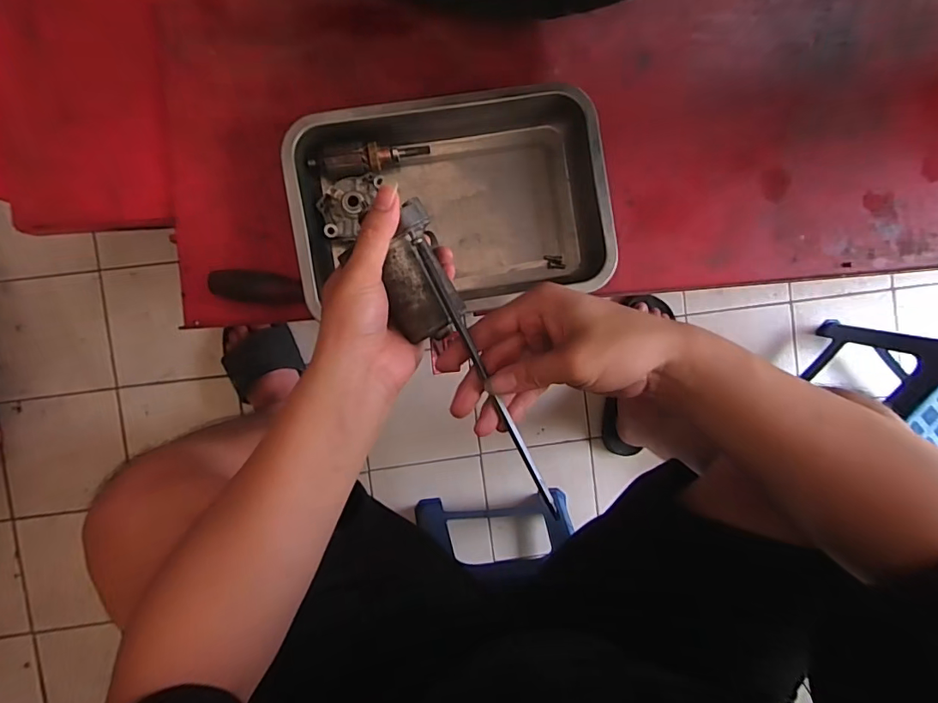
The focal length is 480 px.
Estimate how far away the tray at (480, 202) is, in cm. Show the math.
Edge pixels: (286, 200), (610, 200)
Real span ≈ 33.2 cm
Span in pixels = 610 - 286 = 324 px
Distance = focal length × real span / span in pixels = 480 × 33.2 / 324 = 49.2 cm
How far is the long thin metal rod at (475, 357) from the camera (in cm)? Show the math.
Edge pixels: (420, 237), (554, 518)
Real span ≈ 21.9 cm
Span in pixels = √((554 - 420)² + (518 - 237)²) = 311 px
Distance = focal length × real span / span in pixels = 480 × 21.9 / 311 = 33.8 cm
